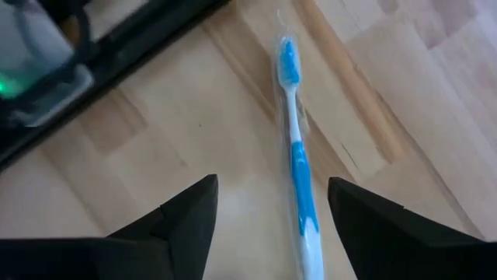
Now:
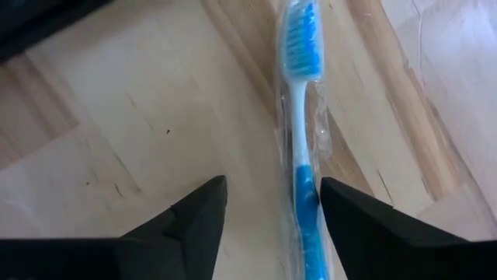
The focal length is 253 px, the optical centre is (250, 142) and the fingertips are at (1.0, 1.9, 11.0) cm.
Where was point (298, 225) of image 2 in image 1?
[291, 181]
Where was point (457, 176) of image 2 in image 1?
[404, 144]
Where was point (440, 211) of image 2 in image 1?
[394, 170]
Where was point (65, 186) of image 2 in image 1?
[143, 163]
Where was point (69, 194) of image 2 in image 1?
[146, 168]
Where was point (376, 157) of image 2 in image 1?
[340, 134]
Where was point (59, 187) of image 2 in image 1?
[140, 164]
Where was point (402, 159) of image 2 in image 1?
[360, 135]
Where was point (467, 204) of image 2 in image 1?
[415, 164]
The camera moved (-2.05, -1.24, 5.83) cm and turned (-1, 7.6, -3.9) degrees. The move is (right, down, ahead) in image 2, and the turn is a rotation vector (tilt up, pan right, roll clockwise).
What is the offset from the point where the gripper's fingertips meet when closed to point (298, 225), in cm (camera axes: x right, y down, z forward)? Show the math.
Match in image 1: (291, 181)
Lens distortion: small
With the camera's turn undone = (291, 181) rotated by (1, -7.6, 3.9) degrees = (255, 178)
Parallax in y = 178 − 225 = -47 px
Pixels from centre = 178 − 142 = 36 px
Depth = (focal length × move down − pixels from centre × move ahead) ÷ parallax = (253 × (-1.24) − 36 × 5.83) ÷ (-47) = (-313.72 − 209.88) ÷ (-47) = -523.6 ÷ (-47) = 11.1 cm
Right of the camera = (x − centre x) × depth ÷ focal length = (298 − 250) × 11.1 ÷ 253 = 2.1 cm
Down from the camera = (y − centre y) × depth ÷ focal length = (225 − 142) × 11.1 ÷ 253 = 3.6 cm
Offset = (right, down, depth) − fingertips = (2.1, 3.6, 11.1) − (1.0, 1.9, 11.0) = (1.1, 1.7, 0.1) cm
Is that point where the fingertips would close? maybe
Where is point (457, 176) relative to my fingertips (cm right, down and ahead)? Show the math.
Match in image 1: (404, 144)
Lens distortion: small
With the camera's turn undone = (404, 144) rotated by (1, -7.6, 3.9) degrees = (361, 148)
Parallax in x = 361 − 457 = -96 px
Pixels from centre = 361 − 250 = 111 px
Depth = (focal length × move right − pixels from centre × move ahead) ÷ parallax = (253 × (-2.05) − 111 × 5.83) ÷ (-96) = (-518.65 − 647.13) ÷ (-96) = -1165.78 ÷ (-96) = 12.1 cm
Right of the camera ≈ 10.1 cm
Down from the camera ≈ 1.7 cm
Offset = (right, down, depth) − fingertips = (10.1, 1.7, 12.1) − (1.0, 1.9, 11.0) = (9.1, -0.2, 1.1) cm
Is that point where the fingertips would close? no
